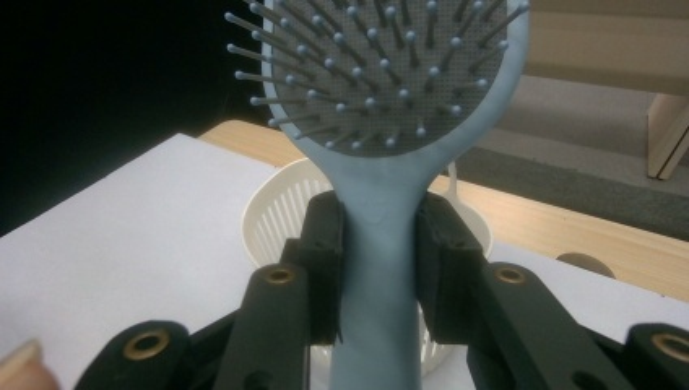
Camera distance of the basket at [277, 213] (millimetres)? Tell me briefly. The basket at [277, 213] lies at roughly 276 millimetres from the camera.
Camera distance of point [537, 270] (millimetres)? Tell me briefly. Point [537, 270] lies at roughly 306 millimetres from the camera.
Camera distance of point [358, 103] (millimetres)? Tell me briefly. Point [358, 103] lies at roughly 86 millimetres from the camera.
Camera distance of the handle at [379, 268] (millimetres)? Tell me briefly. The handle at [379, 268] lies at roughly 89 millimetres from the camera.
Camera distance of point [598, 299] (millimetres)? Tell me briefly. Point [598, 299] lies at roughly 281 millimetres from the camera.
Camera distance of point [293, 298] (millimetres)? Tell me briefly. Point [293, 298] lies at roughly 64 millimetres from the camera.
